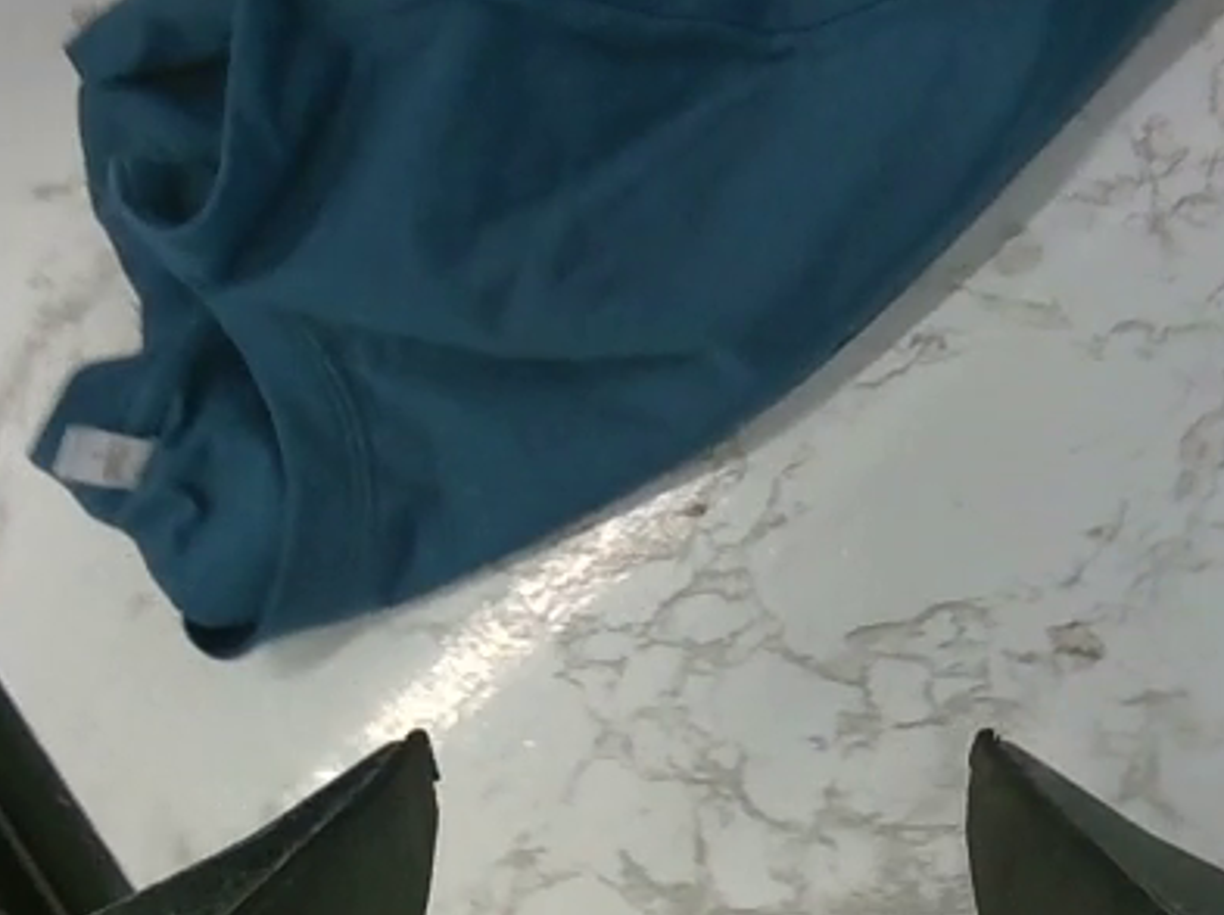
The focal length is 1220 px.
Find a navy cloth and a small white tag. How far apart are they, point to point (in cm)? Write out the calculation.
Navy cloth: pixel (502, 172), depth ≈ 27.1 cm
Small white tag: pixel (91, 455), depth ≈ 29.9 cm
Difference in the image plane ≈ 12.2 cm
Depth difference = 29.9 − 27.1 = 2.8 cm
Total distance = √(difference in the image plane² + depth difference²) = √(12.2² + 2.8²) = 12.5 cm
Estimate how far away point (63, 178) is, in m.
0.358
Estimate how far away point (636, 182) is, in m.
0.279
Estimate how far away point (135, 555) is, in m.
0.338
